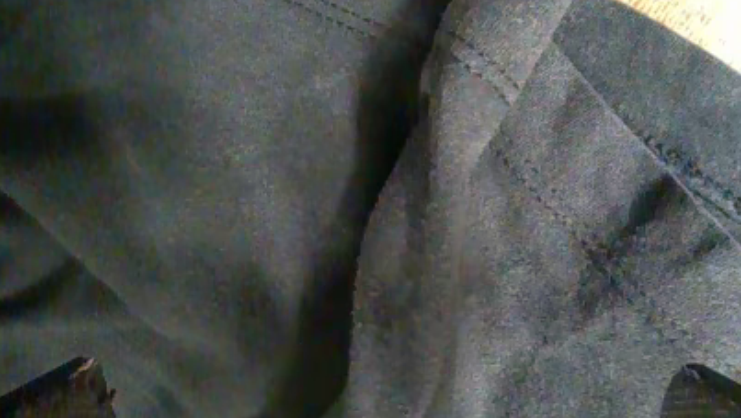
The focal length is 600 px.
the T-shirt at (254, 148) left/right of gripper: left
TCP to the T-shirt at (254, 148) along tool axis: 6.4 cm
